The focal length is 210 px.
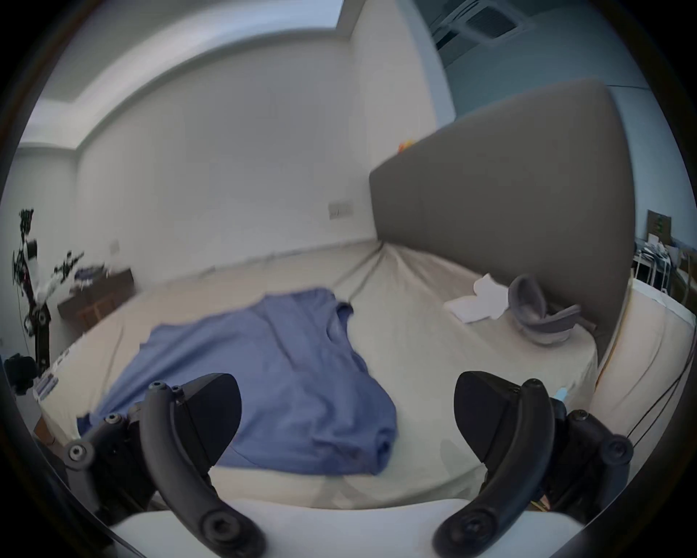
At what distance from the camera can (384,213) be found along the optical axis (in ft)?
3.747

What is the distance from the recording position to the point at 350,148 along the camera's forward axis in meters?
1.355

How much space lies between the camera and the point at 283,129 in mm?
1202

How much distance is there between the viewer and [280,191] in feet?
4.389

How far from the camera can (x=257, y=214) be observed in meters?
1.343

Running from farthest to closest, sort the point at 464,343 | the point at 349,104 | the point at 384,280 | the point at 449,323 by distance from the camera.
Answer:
the point at 349,104 → the point at 384,280 → the point at 449,323 → the point at 464,343

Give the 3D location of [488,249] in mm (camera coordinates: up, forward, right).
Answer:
(84, 483, 388)

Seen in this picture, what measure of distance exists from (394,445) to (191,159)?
6.170 ft

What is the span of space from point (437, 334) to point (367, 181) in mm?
1343

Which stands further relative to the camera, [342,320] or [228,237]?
[228,237]

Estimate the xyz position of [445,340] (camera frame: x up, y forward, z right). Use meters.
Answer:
(-0.113, 0.344, 0.179)

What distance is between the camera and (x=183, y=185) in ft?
3.682

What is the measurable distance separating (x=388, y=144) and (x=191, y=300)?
1352 mm

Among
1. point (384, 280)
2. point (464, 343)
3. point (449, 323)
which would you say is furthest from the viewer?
point (384, 280)

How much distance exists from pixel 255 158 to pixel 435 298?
1466 millimetres

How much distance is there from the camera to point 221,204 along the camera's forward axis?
1.252 metres

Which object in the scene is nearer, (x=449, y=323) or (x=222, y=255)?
(x=449, y=323)

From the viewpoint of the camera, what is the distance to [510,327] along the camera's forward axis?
1.061ft

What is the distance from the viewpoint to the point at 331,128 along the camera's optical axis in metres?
1.278

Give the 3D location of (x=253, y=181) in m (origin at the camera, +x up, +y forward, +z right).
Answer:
(0.697, 1.268, -0.680)

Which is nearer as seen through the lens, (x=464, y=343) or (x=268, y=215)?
(x=464, y=343)

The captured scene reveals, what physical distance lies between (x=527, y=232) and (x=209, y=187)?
1.749 metres

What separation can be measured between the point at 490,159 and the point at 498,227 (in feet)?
0.588
